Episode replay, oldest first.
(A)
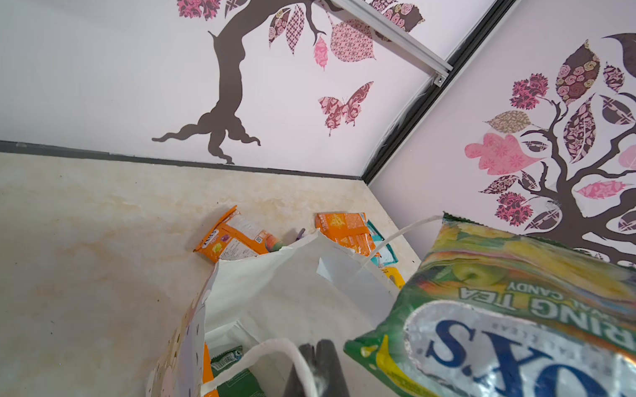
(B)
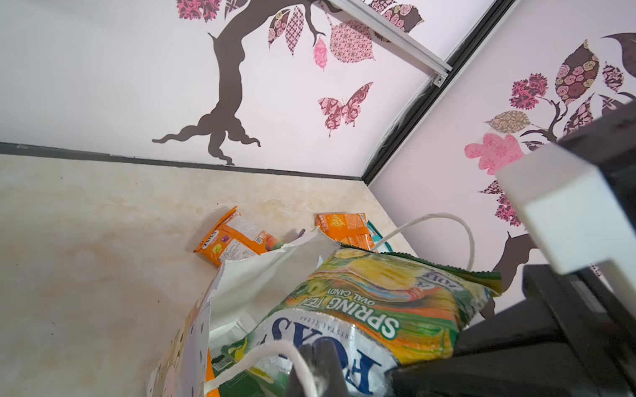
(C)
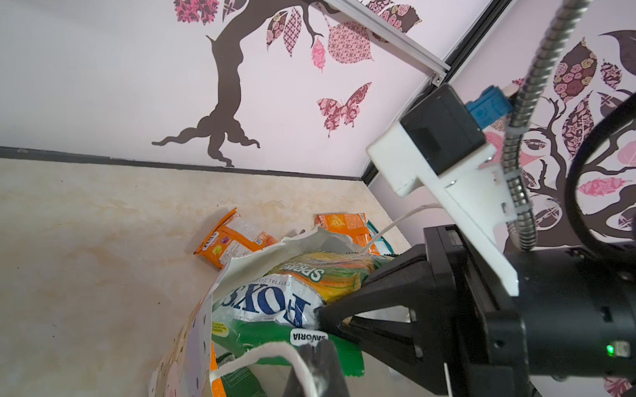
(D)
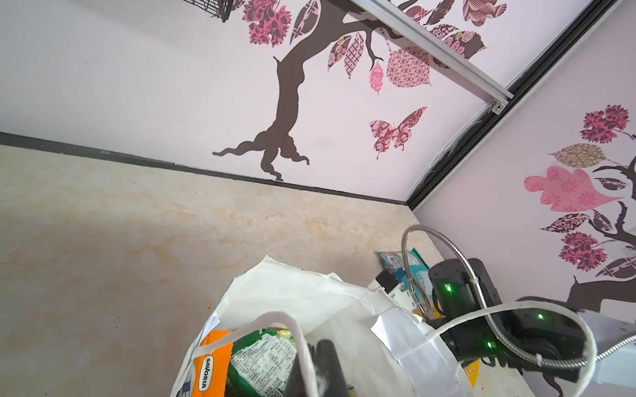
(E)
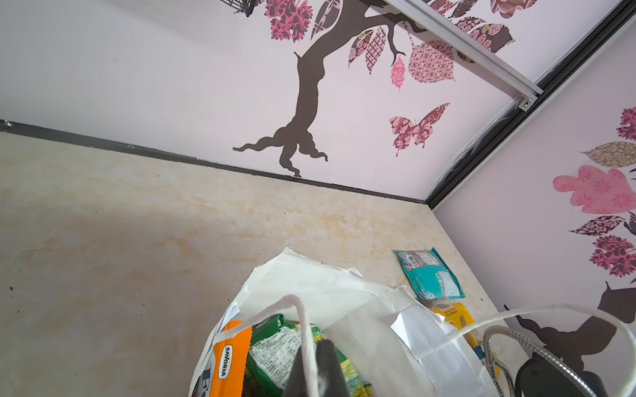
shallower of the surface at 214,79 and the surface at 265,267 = the surface at 265,267
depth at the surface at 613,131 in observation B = 83 mm
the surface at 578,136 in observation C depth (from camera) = 676 mm
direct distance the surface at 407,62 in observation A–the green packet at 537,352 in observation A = 833 mm
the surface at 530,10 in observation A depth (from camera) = 741 mm
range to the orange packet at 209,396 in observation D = 224 mm
